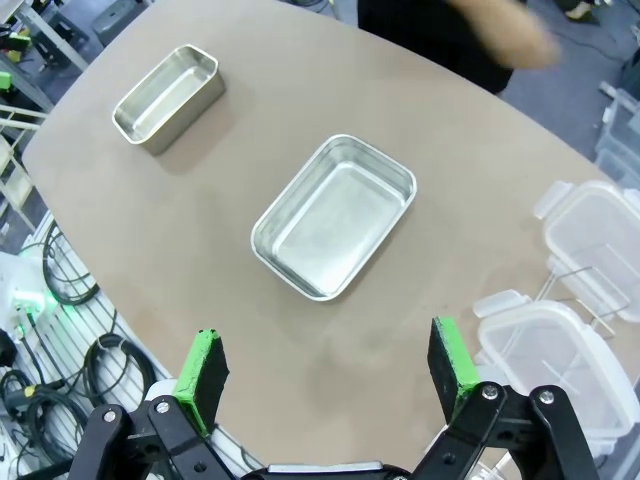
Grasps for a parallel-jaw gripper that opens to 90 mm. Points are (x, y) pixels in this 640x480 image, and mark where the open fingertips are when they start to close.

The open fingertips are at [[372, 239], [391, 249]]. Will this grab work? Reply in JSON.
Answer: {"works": true}

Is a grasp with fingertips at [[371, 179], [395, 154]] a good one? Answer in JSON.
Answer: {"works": true}

